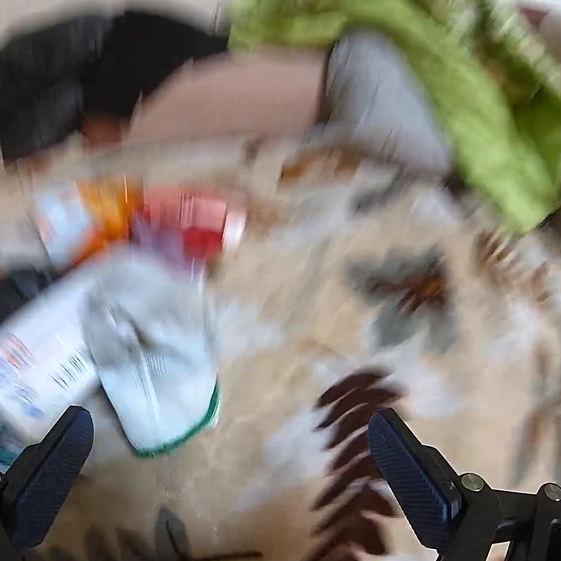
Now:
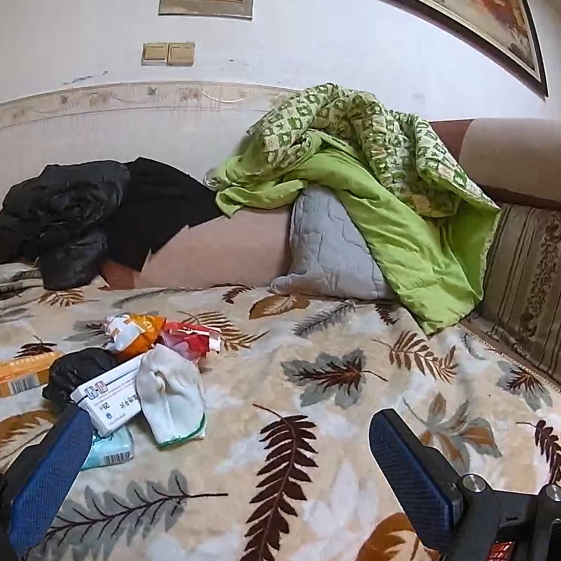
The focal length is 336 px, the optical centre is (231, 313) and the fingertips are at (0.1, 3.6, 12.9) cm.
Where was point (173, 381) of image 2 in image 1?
[152, 327]
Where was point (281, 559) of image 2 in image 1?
out of view
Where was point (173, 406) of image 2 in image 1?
[157, 372]
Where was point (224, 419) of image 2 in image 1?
[251, 379]
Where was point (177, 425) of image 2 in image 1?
[167, 411]
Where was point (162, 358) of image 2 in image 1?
[128, 284]
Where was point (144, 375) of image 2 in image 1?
[97, 322]
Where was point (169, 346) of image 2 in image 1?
[149, 247]
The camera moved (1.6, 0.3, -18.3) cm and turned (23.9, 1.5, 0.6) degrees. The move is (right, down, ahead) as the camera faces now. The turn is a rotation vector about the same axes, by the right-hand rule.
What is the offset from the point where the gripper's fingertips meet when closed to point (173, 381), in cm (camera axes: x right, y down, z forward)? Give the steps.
Same point in image 1: (152, 327)
Lens distortion: small
Without the rotation = (152, 327) rotated by (-23.9, -1.5, -0.6) degrees = (134, 481)
Shift in y = 481 − 381 = 100 px
Pixels from centre = 481 − 313 = 168 px
Depth = (focal length × move down − pixels from centre × move ahead) / shift = (336 × 0.3 − 168 × (-18.3)) / 100 = (100.8 − (-3074.4)) / 100 = 3175.2 / 100 = 31.8 cm
Right of the camera ≈ -5.6 cm
Down from the camera ≈ 6.5 cm
Offset = (right, down, depth) − fingertips = (-5.6, 6.5, 31.8) − (0.1, 3.6, 12.9) = (-5.7, 2.9, 18.9) cm
Is that point where the fingertips would close? no
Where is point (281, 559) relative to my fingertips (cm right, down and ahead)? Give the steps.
Same point in image 1: out of view, so can't triangulate
Depth ≈ 20.1 cm
Right of the camera ≈ 3.7 cm
Down from the camera ≈ 18.5 cm
Offset = (right, down, depth) − fingertips = (3.7, 18.5, 20.1) − (0.1, 3.6, 12.9) = (3.6, 14.9, 7.2) cm
Is that point where the fingertips would close? no
